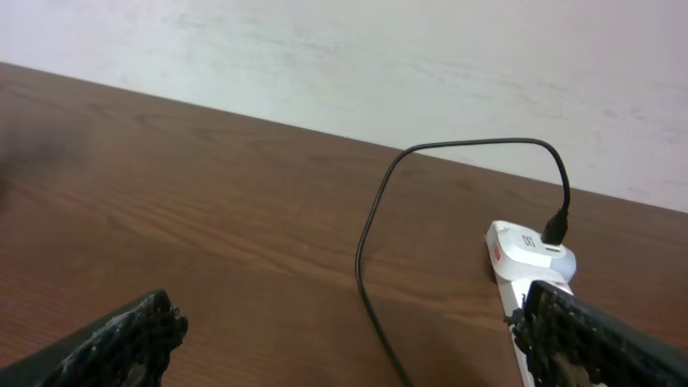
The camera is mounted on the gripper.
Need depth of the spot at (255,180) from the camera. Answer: About 45 cm from the camera.
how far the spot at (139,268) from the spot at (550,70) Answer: About 57 cm, straight-line.
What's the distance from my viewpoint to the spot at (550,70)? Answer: That's 49 cm.
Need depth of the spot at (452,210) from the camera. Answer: The spot at (452,210) sits about 45 cm away.
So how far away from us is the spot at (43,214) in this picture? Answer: The camera is 35 cm from the spot at (43,214).
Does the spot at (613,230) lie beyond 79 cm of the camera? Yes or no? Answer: No.
